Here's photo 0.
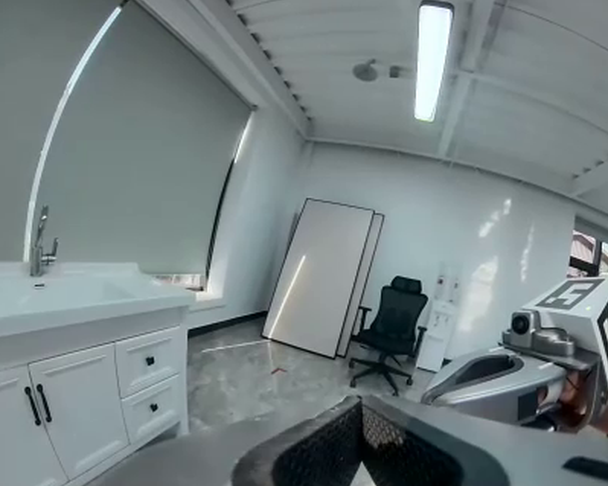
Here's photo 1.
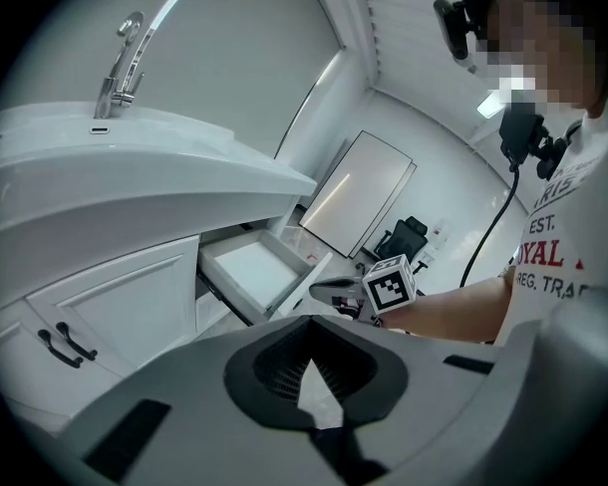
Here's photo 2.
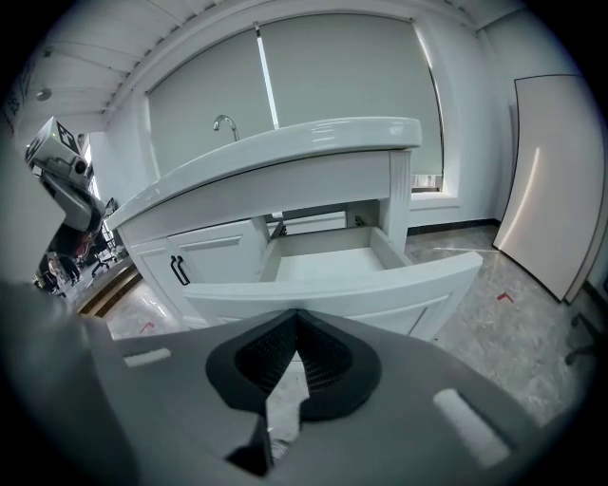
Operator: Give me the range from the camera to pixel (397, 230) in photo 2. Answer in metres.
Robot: 0.30 m.
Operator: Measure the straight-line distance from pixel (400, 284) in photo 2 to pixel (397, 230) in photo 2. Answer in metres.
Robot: 0.23 m.
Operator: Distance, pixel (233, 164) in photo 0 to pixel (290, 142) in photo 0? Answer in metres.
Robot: 1.00 m.
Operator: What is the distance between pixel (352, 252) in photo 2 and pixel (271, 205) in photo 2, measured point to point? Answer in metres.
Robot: 0.23 m.
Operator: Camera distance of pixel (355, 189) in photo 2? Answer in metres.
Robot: 0.27 m.
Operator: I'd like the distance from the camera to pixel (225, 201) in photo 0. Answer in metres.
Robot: 2.76 m.
